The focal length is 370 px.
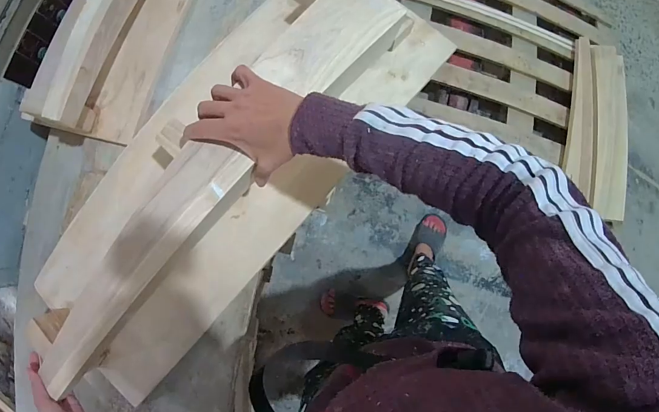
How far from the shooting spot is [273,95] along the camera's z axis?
0.38 m

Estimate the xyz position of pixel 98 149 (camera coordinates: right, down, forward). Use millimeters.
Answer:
(-398, -97, 552)

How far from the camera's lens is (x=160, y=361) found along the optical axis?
51.0cm

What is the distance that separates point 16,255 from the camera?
68.3 cm

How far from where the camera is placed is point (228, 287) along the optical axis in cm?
51.6

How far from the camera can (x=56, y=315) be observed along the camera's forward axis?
0.48m

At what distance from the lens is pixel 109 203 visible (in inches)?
20.79

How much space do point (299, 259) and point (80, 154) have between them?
0.90 meters

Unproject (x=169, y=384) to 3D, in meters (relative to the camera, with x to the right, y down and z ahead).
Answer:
(-0.261, 0.297, 0.526)

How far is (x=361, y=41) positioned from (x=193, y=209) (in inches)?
10.90

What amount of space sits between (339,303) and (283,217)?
822 millimetres

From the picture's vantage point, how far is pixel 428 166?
30.3cm

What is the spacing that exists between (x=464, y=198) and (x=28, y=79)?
787mm

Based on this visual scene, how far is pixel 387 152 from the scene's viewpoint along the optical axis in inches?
12.68

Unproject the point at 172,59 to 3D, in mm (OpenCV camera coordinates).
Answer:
(-269, -254, 570)

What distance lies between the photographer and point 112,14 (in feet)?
1.48

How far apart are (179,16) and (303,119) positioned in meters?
0.41

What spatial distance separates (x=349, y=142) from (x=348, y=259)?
1041 mm
